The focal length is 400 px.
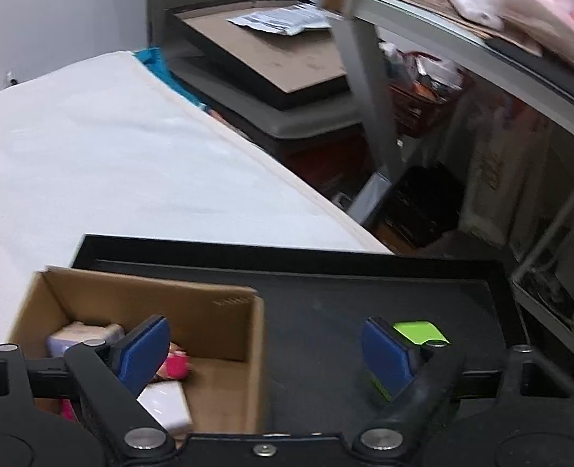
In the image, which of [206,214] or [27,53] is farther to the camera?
[27,53]

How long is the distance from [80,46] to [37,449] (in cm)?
169.3

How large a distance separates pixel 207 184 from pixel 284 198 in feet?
0.286

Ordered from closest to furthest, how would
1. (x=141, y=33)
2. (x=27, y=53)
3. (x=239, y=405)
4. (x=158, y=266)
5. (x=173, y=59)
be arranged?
(x=239, y=405) < (x=158, y=266) < (x=173, y=59) < (x=27, y=53) < (x=141, y=33)

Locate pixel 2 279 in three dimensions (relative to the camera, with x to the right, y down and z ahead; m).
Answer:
(-0.270, 0.046, 0.312)

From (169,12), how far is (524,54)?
630 mm

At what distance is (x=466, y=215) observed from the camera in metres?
0.650

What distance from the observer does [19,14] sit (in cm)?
106.8

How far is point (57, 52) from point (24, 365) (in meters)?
1.635

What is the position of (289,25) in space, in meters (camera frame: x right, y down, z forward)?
(0.009, -0.410, 0.717)

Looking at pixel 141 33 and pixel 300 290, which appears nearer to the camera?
pixel 300 290

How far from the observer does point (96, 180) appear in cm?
42.2

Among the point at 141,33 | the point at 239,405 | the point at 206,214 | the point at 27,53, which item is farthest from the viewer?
the point at 141,33

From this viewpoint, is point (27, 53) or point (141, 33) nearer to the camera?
point (27, 53)

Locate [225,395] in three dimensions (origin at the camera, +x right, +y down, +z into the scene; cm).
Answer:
(-4.4, 11.7, 27.2)

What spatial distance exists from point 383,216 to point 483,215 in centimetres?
21.0

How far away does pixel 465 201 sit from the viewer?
25.55 inches

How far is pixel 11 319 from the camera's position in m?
0.286

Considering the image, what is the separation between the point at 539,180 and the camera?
54.0 centimetres

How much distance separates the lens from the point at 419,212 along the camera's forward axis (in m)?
0.725

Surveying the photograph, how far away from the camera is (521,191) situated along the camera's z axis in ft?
1.861

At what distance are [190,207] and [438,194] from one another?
546mm

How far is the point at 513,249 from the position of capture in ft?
1.992
